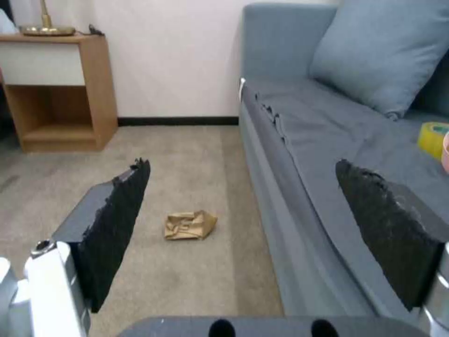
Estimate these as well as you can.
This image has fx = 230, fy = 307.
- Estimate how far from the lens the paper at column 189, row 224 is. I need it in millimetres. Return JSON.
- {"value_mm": 794}
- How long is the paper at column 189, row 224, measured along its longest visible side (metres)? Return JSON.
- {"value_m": 0.180}
